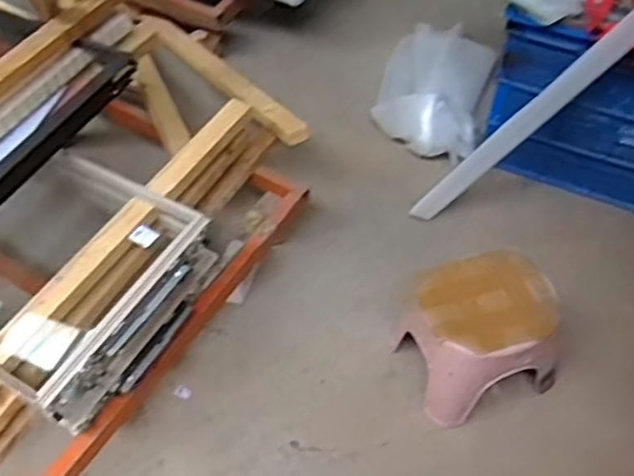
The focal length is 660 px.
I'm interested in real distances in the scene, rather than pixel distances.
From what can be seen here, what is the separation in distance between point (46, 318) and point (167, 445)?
16.77 inches

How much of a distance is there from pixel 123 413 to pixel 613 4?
1.425m

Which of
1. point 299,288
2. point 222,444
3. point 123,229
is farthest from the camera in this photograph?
point 299,288

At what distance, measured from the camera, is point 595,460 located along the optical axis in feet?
5.040

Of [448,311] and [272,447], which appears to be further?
[272,447]

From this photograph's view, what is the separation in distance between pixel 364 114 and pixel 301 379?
0.958 meters

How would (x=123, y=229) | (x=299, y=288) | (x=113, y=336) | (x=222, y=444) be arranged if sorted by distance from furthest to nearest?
(x=299, y=288)
(x=222, y=444)
(x=123, y=229)
(x=113, y=336)

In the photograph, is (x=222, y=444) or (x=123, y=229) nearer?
(x=123, y=229)

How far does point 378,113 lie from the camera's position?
2.211 metres

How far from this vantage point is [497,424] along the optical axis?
5.306 feet

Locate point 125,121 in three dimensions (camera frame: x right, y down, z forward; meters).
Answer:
(-0.562, -0.337, 1.940)

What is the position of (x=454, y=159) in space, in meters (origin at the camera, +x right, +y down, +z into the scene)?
(0.396, -0.225, 1.947)

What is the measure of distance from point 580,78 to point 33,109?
1247mm

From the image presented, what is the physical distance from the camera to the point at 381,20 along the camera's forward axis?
2.499 m

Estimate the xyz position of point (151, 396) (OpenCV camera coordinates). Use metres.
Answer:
(-0.392, 0.377, 1.530)

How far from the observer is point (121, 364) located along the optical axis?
1276mm

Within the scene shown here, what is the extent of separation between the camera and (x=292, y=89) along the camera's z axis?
7.497 ft

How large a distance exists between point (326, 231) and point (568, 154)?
708 mm

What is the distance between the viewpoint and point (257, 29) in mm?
2411

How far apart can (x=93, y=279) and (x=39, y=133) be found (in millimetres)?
363

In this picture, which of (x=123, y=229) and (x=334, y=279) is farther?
(x=334, y=279)

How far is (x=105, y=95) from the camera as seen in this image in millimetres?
1472

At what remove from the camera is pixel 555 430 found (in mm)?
1588
